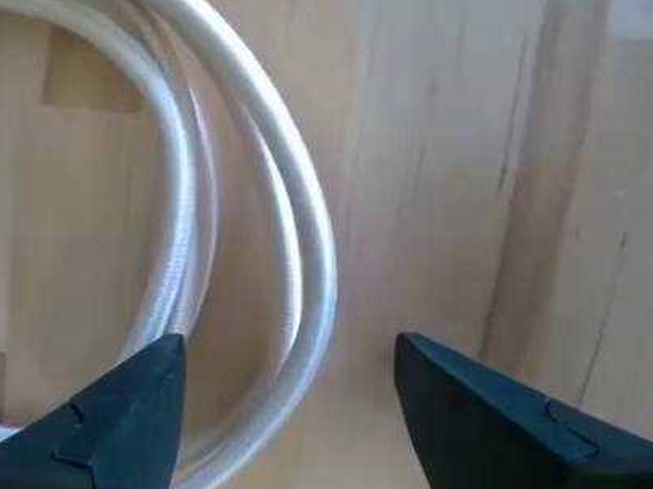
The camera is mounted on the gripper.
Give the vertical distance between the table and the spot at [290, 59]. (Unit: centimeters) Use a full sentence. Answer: Relative to the table, the height of the spot at [290, 59] is 0.0 cm.
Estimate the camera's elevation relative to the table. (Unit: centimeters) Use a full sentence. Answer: The camera is 10.2 cm above the table.
